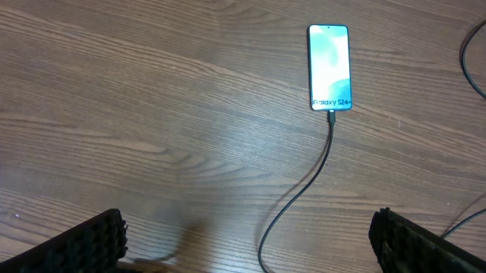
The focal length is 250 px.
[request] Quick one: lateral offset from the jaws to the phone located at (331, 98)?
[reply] Right: 15.6 centimetres.
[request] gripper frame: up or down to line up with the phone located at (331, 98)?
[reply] Down.
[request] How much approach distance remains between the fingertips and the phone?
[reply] 35.4 centimetres.
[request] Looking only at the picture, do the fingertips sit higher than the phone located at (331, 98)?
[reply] No.
